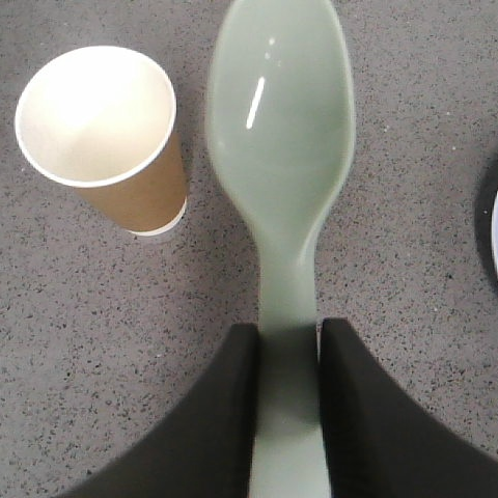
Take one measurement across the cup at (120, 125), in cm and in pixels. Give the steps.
Actual span ~ 8.6 cm
Opposite edges: (76, 192), (160, 67)
Apparent span = sqrt((160 - 76)**2 + (192 - 67)**2) = 151 px
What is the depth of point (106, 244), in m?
0.39
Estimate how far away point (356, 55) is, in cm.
45.6
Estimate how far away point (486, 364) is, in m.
0.37
